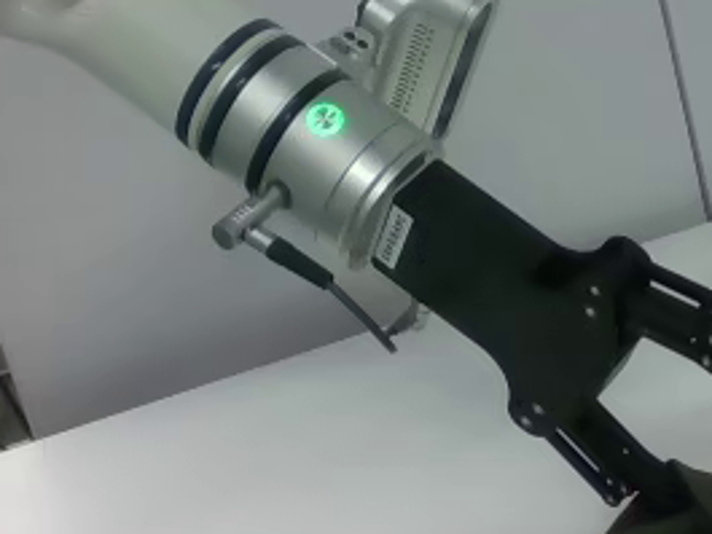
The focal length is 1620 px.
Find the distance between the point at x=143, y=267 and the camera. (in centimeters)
92.3cm.
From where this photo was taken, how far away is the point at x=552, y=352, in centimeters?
55.6cm.
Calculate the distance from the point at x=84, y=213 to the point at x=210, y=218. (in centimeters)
6.9cm.
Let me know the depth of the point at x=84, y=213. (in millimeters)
909mm.
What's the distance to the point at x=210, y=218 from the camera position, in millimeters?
917mm.
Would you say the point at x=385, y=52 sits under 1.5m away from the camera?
Yes.
